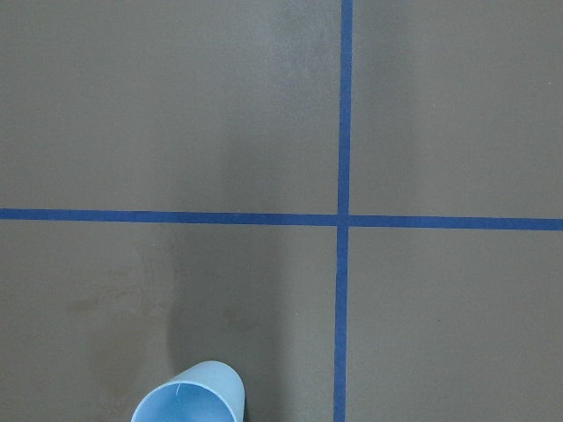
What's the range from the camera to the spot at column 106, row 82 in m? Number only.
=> 0.375
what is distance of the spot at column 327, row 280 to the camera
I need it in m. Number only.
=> 0.353
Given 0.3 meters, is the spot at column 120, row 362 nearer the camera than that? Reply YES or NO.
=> NO.
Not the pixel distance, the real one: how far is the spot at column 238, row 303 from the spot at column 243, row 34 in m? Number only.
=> 0.242
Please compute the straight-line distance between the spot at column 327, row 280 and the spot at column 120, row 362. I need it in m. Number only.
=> 0.199
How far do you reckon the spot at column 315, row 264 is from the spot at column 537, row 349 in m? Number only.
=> 0.198
